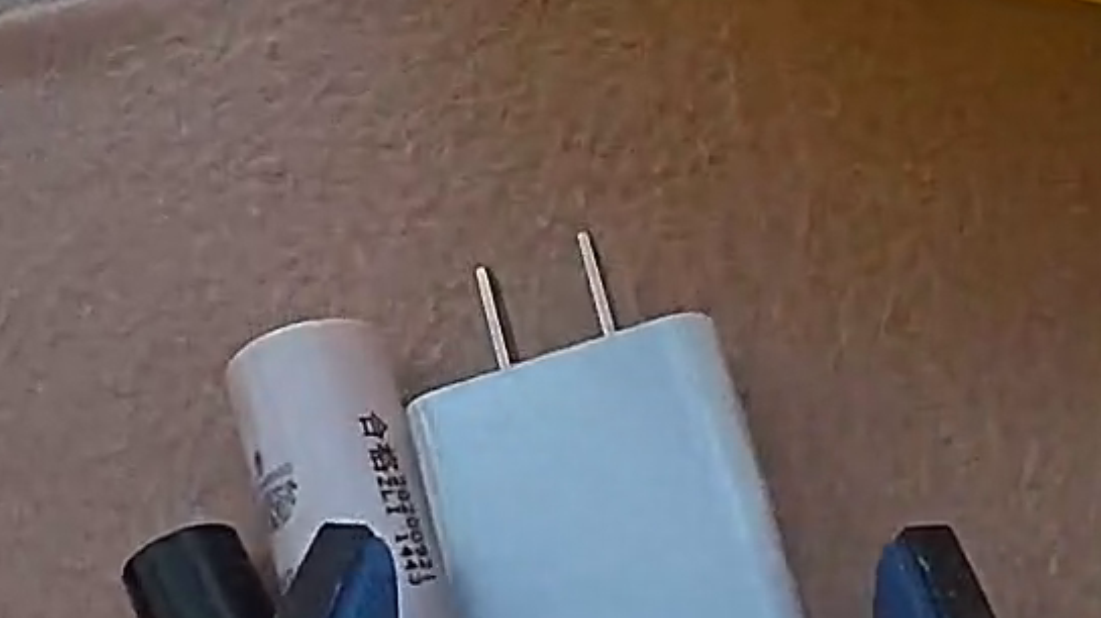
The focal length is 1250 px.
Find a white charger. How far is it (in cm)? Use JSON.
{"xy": [596, 485], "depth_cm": 12.5}
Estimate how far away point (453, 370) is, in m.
0.158
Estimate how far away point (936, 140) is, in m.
0.157
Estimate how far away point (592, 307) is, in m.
0.157
